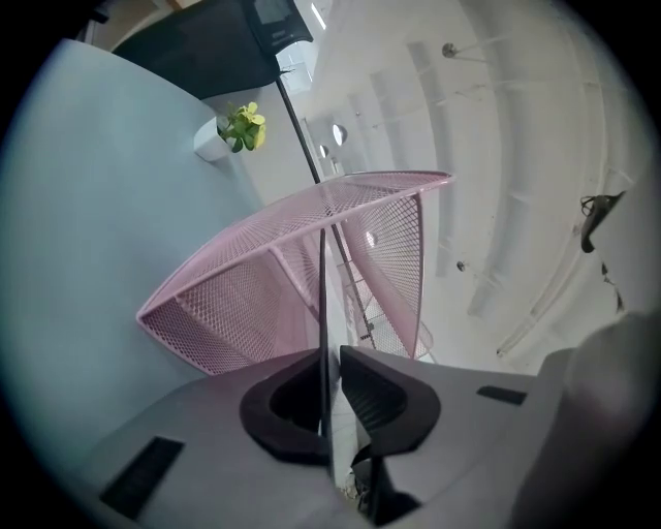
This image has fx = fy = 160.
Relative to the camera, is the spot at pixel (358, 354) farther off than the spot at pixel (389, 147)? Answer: no
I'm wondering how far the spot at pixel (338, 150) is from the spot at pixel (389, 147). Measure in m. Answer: 2.03 m
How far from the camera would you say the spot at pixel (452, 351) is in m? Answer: 2.48 m
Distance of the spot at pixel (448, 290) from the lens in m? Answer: 3.44 m
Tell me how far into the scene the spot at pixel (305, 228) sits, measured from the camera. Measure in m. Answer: 0.09 m
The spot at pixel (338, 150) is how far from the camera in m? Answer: 4.43 m
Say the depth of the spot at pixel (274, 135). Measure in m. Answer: 0.45 m
